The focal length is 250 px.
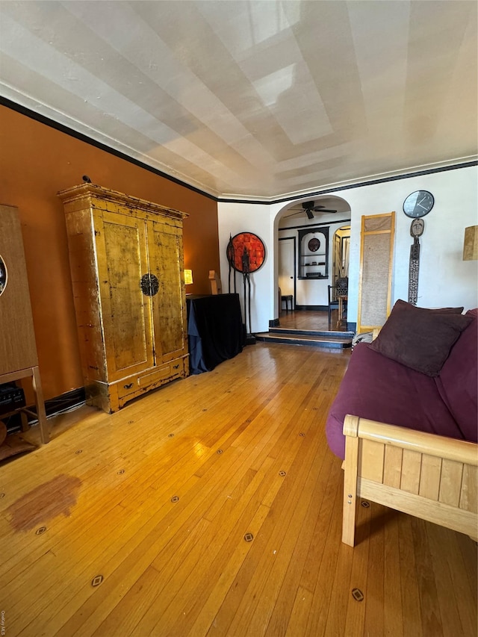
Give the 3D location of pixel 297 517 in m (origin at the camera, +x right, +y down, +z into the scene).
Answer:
(0.29, 0.99, 1.25)

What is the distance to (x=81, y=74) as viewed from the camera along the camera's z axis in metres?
1.81

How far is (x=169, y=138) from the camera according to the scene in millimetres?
2674

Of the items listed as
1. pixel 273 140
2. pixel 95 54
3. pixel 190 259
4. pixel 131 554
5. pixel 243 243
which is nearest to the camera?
pixel 131 554

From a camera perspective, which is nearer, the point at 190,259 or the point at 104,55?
the point at 104,55

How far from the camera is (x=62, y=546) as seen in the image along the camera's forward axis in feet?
3.77

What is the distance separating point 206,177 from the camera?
372 centimetres

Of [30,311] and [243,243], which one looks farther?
[243,243]

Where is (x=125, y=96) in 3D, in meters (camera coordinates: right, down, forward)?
(-0.92, -1.80, 2.04)

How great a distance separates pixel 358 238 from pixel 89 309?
160 inches

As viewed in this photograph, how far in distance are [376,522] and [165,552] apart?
100cm

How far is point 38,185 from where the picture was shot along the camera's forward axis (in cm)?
217

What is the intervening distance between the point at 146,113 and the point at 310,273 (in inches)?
233

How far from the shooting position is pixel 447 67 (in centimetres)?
189

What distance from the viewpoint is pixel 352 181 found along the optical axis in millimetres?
4070

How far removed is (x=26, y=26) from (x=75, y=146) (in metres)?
1.00

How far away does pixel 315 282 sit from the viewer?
7.40 metres

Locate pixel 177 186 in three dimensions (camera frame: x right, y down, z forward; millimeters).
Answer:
(-894, -1918, 3643)

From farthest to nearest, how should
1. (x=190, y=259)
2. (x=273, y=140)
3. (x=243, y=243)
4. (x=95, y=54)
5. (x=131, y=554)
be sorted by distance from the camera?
(x=243, y=243) > (x=190, y=259) > (x=273, y=140) > (x=95, y=54) > (x=131, y=554)

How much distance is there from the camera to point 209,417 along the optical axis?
2.19 m

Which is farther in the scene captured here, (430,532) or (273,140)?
(273,140)

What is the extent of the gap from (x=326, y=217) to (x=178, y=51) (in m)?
5.89

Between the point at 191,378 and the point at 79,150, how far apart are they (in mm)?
2648
